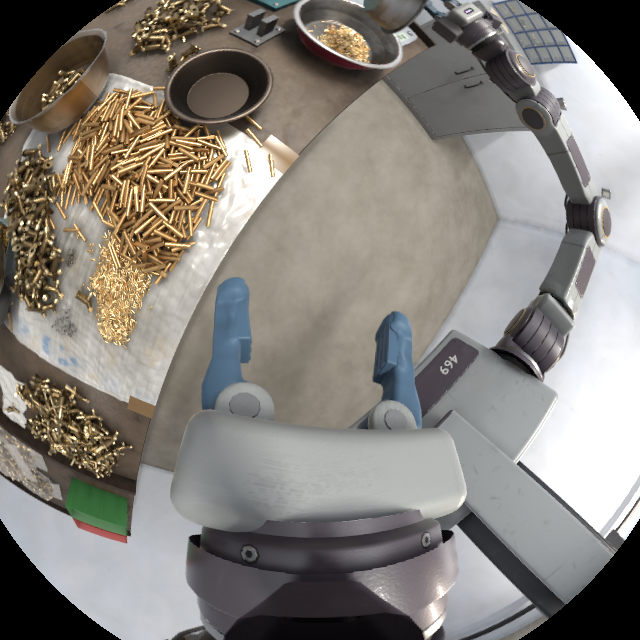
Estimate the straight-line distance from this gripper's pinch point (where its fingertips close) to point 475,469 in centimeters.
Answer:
21.0

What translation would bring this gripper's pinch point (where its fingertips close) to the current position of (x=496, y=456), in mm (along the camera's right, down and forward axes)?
(169, 135, 18)

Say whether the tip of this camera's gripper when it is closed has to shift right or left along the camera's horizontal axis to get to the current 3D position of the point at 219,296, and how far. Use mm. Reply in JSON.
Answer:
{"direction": "left", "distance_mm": 44}

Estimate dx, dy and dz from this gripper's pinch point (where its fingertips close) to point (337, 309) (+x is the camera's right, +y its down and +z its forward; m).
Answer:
(0.109, -0.059, 1.263)

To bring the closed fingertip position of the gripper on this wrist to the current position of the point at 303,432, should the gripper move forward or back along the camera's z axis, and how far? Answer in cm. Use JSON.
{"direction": "back", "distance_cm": 7.7}

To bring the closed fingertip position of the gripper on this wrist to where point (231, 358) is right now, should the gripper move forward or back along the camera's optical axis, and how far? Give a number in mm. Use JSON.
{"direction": "back", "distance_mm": 48}

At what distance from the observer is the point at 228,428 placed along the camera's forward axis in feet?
0.14

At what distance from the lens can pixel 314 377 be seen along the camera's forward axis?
1.53 metres

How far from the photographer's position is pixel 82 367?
0.27m

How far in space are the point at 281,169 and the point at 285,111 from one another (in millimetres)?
114

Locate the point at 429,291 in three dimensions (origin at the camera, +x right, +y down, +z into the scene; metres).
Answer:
(0.888, -0.231, 1.685)

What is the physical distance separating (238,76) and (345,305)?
1274 millimetres

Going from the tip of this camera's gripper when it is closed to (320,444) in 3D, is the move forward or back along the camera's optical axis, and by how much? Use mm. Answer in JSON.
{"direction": "back", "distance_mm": 79}

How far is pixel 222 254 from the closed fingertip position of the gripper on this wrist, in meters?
0.27

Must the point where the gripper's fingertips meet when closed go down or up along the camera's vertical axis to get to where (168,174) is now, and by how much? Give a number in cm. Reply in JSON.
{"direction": "up", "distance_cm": 19.2}

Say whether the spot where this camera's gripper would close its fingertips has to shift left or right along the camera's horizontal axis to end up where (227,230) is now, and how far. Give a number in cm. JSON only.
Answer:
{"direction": "left", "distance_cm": 14.3}

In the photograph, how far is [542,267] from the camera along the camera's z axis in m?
1.29

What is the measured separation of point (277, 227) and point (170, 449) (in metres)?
1.74

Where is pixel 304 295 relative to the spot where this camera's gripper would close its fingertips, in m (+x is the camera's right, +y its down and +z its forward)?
(-0.085, -0.131, 1.136)

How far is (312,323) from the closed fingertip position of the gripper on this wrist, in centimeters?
123.0
